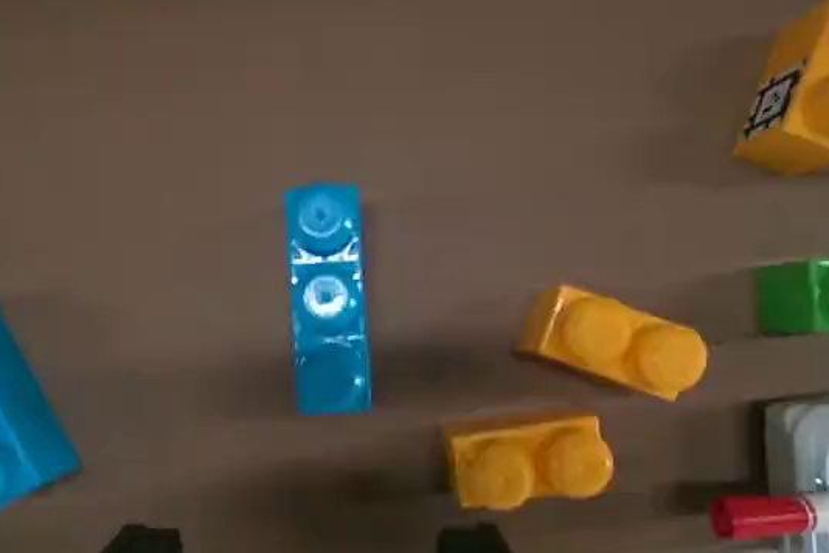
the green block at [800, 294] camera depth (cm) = 25.7
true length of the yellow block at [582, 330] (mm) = 73
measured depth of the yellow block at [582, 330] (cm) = 23.3
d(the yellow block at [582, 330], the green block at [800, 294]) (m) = 0.108
